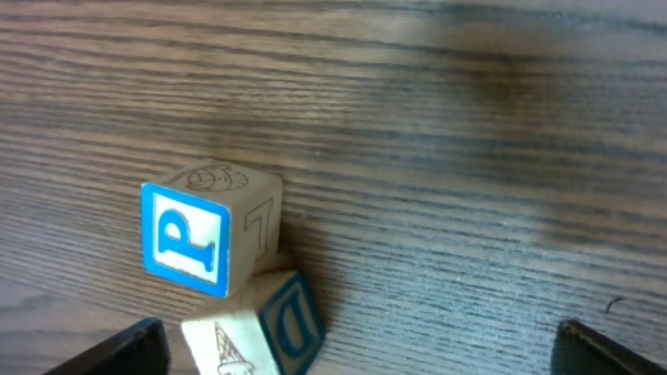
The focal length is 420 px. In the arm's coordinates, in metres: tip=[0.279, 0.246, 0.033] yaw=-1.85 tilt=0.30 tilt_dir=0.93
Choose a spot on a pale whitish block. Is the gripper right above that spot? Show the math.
Pale whitish block: at (211, 204)
Going straight down, the gripper lands at: (395, 258)
Gap right in the picture: about -0.044 m
Gap up in the picture: about 0.024 m
Picture right, in the arm's axes = (cos(yaw), sin(yaw)) = (cos(-1.85), sin(-1.85)) = (-0.276, -0.961)
Picture up, in the arm's axes = (-sin(yaw), cos(yaw)) = (0.961, -0.276)
Move = gap right * picture right + gap up * picture up = -0.044 * (-0.276, -0.961) + 0.024 * (0.961, -0.276) = (0.035, 0.036) m
Target = tip + move = (0.279, 0.246) + (0.035, 0.036) = (0.314, 0.282) m
Distance to move = sqrt(0.035^2 + 0.036^2) = 0.050 m
Lined up (within 0.02 m)? 0.050 >= 0.02, so no
